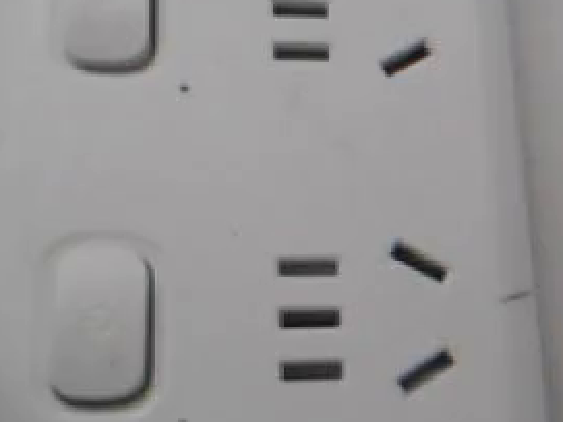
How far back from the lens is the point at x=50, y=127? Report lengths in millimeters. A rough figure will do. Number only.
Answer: 126
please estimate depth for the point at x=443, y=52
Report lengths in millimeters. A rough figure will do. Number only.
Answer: 134
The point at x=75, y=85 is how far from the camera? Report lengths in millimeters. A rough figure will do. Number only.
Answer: 128
